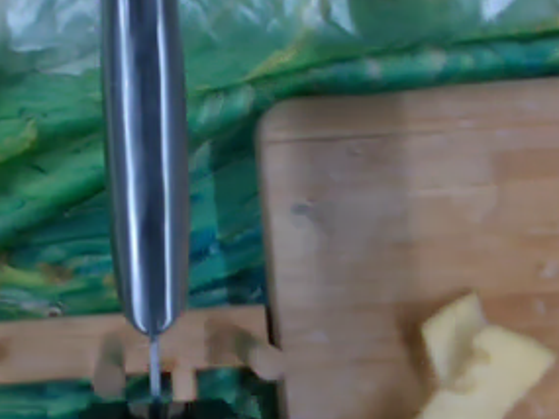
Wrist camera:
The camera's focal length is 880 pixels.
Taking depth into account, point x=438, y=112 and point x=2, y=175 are 0.157 m apart.
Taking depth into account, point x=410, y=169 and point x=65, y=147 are 0.123 m apart.
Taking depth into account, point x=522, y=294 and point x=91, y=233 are 0.156 m apart.
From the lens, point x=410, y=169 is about 0.326 m away.
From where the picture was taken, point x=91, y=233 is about 0.322 m away.
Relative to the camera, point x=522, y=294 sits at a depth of 0.330 m.
